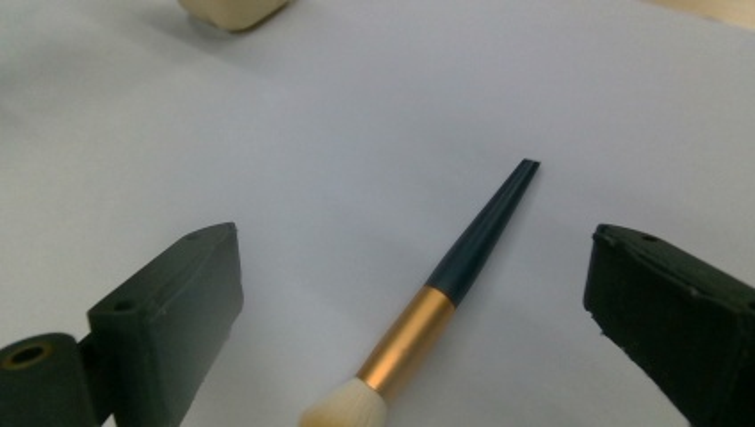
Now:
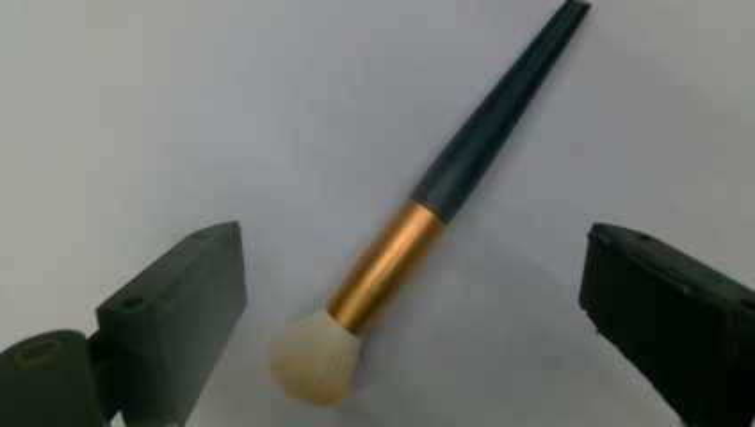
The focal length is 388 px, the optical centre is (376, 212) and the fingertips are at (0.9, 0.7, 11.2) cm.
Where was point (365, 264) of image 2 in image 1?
[389, 339]
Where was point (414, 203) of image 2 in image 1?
[428, 288]
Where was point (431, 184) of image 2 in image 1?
[441, 274]
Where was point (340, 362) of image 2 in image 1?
[370, 416]
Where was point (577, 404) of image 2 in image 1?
out of view
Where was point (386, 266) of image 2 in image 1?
[408, 338]
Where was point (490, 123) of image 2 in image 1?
[481, 232]
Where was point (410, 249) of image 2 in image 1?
[427, 325]
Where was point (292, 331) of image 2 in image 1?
[324, 399]
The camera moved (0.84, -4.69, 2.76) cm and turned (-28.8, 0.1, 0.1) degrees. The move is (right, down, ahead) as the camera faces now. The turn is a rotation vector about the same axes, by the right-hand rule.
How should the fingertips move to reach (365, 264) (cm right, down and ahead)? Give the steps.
In image 1: (389, 339)
Lens distortion: small
With the camera's turn undone = (389, 339) rotated by (28.8, -0.1, -0.1) degrees = (388, 139)
Shift in y = 139 - 264 = -125 px
Pixels from centre = 139 - 212 = -73 px
Depth = (focal length * move down - pixels from centre * move ahead) / shift = (388 * (-4.69) - (-73) * 2.76) / (-125) = (-1819.72 - (-201.48)) / (-125) = -1618.24 / (-125) = 12.9 cm
Right of the camera = (x - centre x) * depth / focal length = (365 - 376) * 12.9 / 388 = -0.4 cm
Down from the camera = (y - centre y) * depth / focal length = (264 - 212) * 12.9 / 388 = 1.7 cm
From the fingertips = (right, down, depth) - fingertips = (-0.4, 1.7, 12.9) - (0.9, 0.7, 11.2) = (-1.3, 1.0, 1.7) cm
Between the fingers? maybe
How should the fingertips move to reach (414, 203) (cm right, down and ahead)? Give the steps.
In image 1: (428, 288)
Lens distortion: small
With the camera's turn undone = (428, 288) rotated by (28.8, -0.1, -0.1) degrees = (429, 88)
Shift in y = 88 - 203 = -115 px
Pixels from centre = 88 - 212 = -124 px
Depth = (focal length * move down - pixels from centre * move ahead) / shift = (388 * (-4.69) - (-124) * 2.76) / (-115) = (-1819.72 - (-342.24)) / (-115) = -1477.48 / (-115) = 12.8 cm
Right of the camera = (x - centre x) * depth / focal length = (414 - 376) * 12.8 / 388 = 1.3 cm
Down from the camera = (y - centre y) * depth / focal length = (203 - 212) * 12.8 / 388 = -0.3 cm
From the fingertips = (right, down, depth) - fingertips = (1.3, -0.3, 12.8) - (0.9, 0.7, 11.2) = (0.4, -1.0, 1.6) cm
Between the fingers? no
